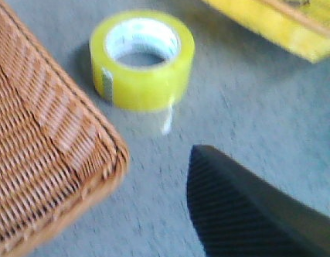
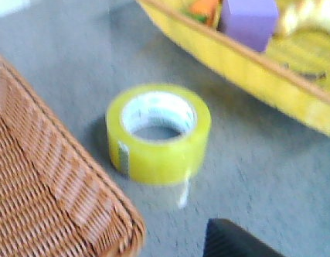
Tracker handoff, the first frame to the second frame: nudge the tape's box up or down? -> down
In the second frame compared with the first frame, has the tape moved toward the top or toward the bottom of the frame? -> toward the bottom
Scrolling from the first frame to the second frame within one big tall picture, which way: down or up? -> up
